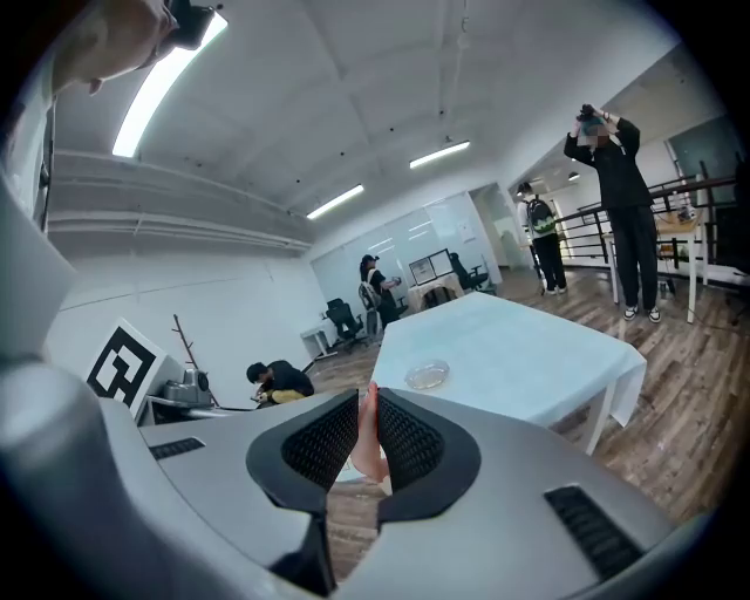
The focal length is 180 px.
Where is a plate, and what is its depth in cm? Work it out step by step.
Position in the image: (428, 376)
Opposite edges: (405, 383), (449, 368)
Apparent size = sqrt((449 - 405)**2 + (383 - 368)**2) = 46 px
Real size ~ 15.3 cm
Distance = focal length * real size / apparent size = 180 * 15.3 / 46 = 59.9 cm
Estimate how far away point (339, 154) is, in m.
2.728
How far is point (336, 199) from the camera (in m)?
2.974
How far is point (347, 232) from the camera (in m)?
4.107
